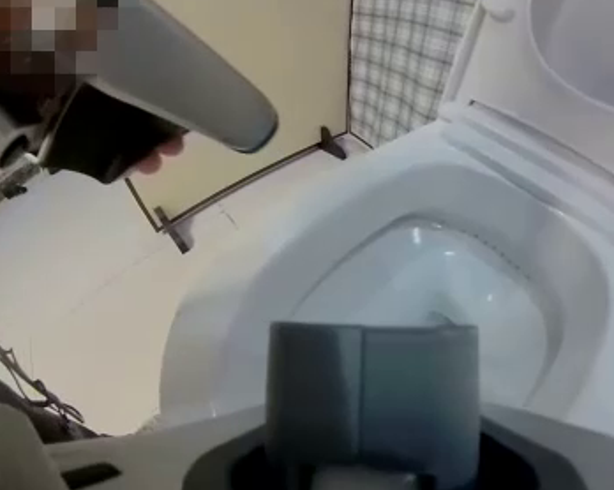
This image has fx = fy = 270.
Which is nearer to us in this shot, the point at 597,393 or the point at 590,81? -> the point at 597,393
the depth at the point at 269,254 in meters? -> ~0.218 m
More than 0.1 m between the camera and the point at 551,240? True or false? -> true
